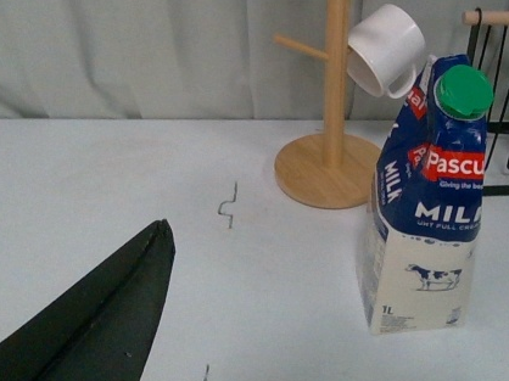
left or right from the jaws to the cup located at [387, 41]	right
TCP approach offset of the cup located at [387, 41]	36 cm
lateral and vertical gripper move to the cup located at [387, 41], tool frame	6 cm right; 10 cm down
